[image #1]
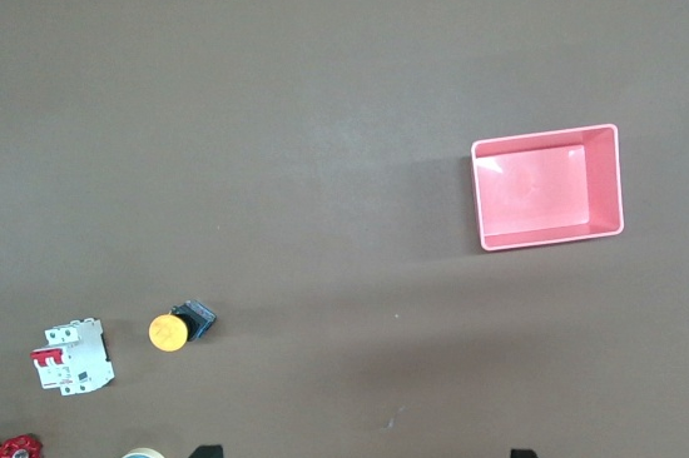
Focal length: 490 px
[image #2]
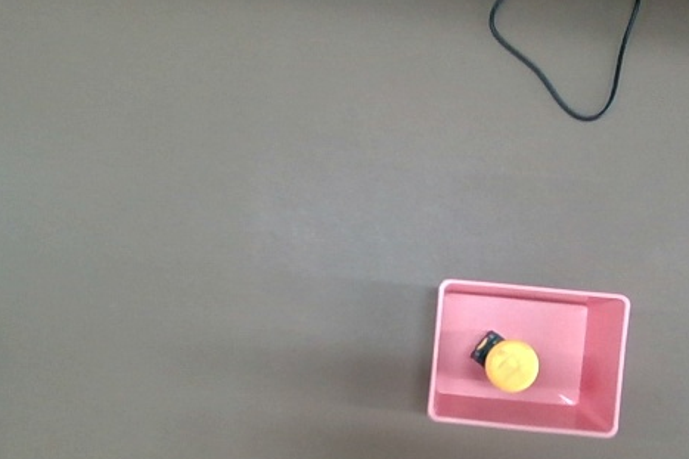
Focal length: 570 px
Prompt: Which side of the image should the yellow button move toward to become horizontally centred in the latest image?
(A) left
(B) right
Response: A

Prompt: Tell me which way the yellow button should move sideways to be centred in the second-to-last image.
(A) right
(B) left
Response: A

